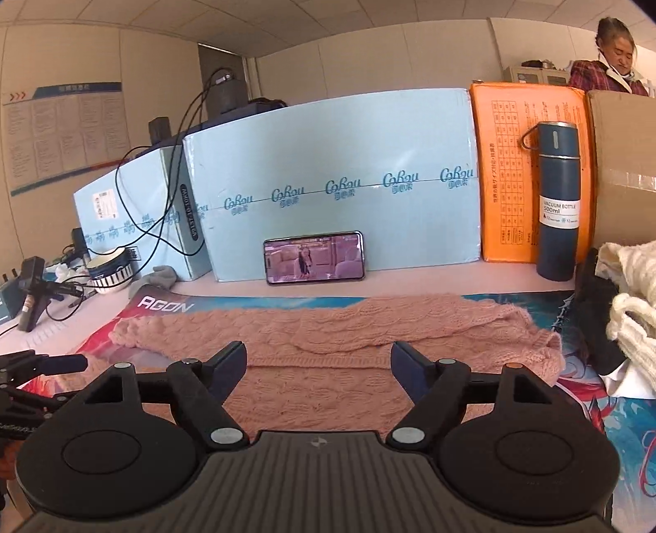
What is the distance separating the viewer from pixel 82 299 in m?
0.587

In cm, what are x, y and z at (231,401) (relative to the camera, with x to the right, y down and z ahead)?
(-8.6, 12.0, 24.7)

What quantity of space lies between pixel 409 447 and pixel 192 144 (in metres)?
0.546

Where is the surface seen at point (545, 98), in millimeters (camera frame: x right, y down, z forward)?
(336, -258, 332)

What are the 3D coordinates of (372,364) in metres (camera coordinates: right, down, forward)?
(0.041, 0.089, 0.270)

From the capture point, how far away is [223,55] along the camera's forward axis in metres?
3.267

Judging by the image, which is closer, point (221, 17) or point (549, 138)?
point (549, 138)

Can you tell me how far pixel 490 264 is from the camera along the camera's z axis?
45.7cm

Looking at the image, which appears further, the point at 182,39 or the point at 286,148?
the point at 182,39

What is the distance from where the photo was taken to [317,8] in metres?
2.523

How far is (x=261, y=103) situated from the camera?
48.4 cm

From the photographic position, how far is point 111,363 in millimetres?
327

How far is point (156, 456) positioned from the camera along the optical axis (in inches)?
1.72

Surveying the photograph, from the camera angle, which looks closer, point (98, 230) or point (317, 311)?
point (317, 311)

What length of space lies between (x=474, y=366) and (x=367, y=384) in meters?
0.096

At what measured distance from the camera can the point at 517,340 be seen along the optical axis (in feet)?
0.796

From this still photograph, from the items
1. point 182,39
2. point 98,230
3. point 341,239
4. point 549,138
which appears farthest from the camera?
point 182,39

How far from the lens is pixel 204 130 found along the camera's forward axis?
0.460 metres

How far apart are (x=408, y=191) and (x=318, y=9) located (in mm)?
3485

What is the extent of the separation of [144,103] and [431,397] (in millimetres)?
3214

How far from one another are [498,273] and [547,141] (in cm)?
21.4

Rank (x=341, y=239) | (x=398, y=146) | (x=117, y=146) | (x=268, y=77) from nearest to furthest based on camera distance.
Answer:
(x=398, y=146), (x=341, y=239), (x=117, y=146), (x=268, y=77)

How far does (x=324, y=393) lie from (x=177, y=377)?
0.190 meters
